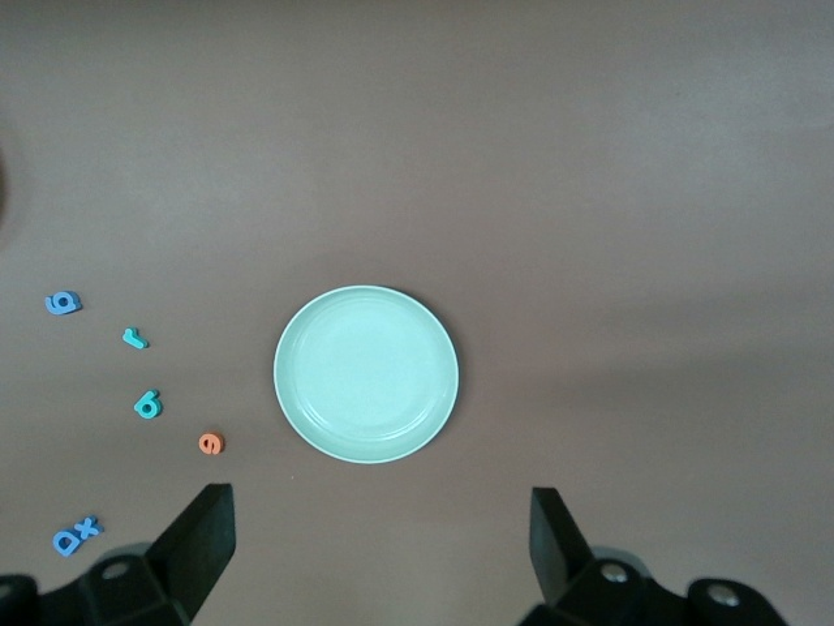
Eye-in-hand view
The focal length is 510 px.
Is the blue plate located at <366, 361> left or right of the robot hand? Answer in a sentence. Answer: From the hand's current position, the blue plate located at <366, 361> is to the left.
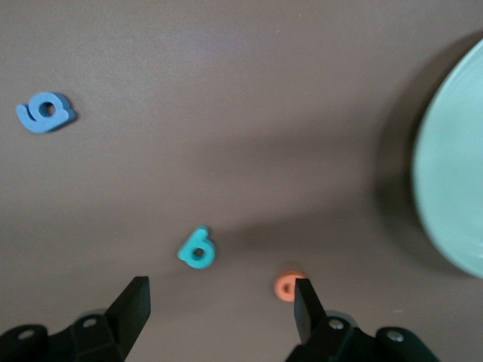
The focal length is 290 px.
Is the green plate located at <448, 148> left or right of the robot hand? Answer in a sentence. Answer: From the hand's current position, the green plate located at <448, 148> is to the right.
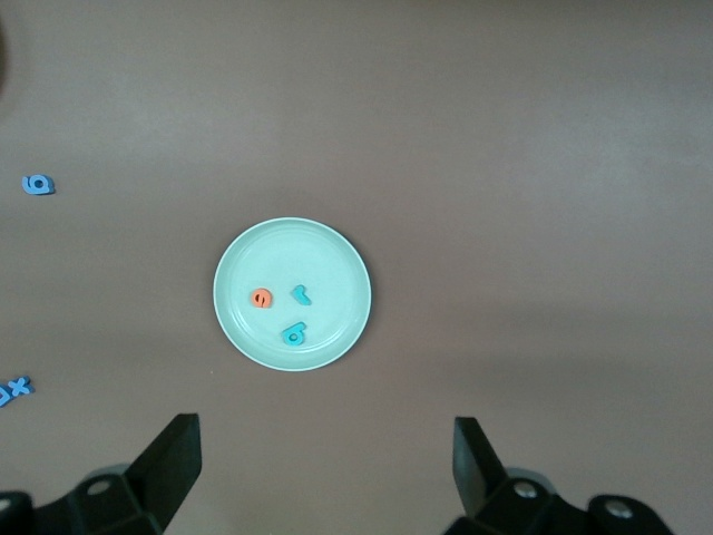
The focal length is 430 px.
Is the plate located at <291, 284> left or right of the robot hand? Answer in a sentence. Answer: From the hand's current position, the plate located at <291, 284> is to the left.
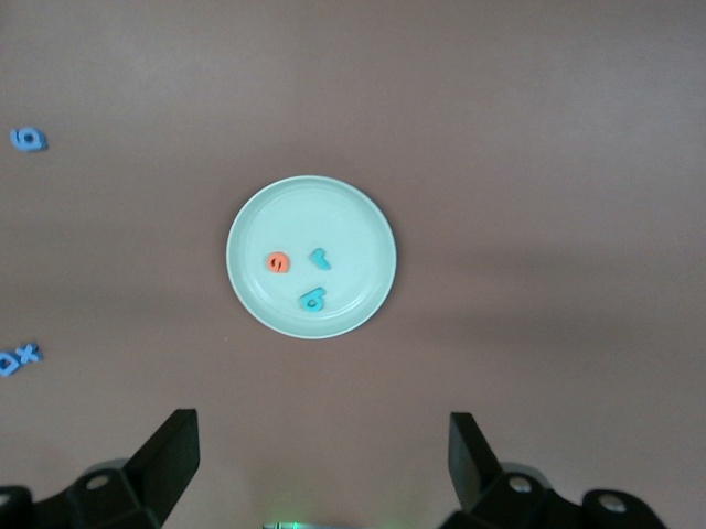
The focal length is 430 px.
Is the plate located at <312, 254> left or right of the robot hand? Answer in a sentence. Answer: From the hand's current position, the plate located at <312, 254> is to the left.
